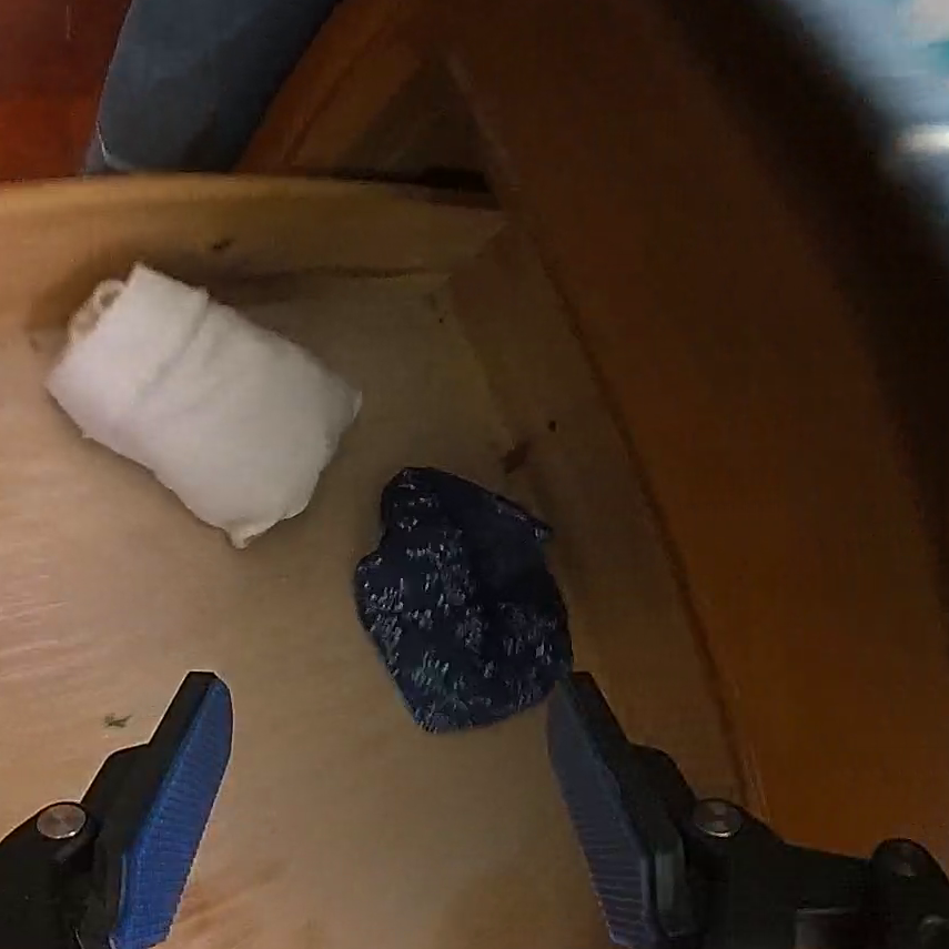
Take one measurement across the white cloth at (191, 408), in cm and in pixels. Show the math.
Actual size ≈ 5.3 cm
Endpoints: (148, 468), (253, 324)
Size in the image = √((253 − 148)² + (468 − 324)²) = 178 px
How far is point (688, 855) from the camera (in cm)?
7.1
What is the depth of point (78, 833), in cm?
7.0
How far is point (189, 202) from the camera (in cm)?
18.2
